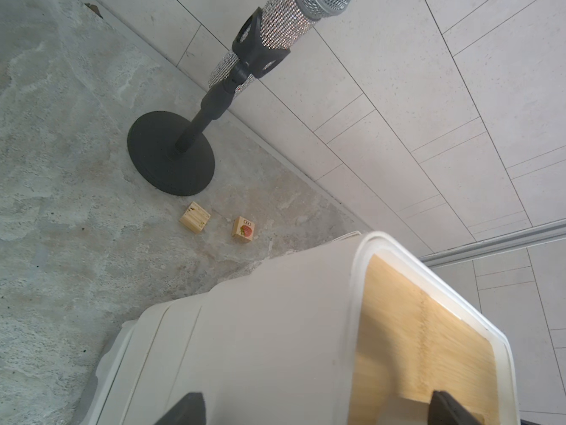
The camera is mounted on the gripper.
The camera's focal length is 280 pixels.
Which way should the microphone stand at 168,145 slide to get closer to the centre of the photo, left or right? right
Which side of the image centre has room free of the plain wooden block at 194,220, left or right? right
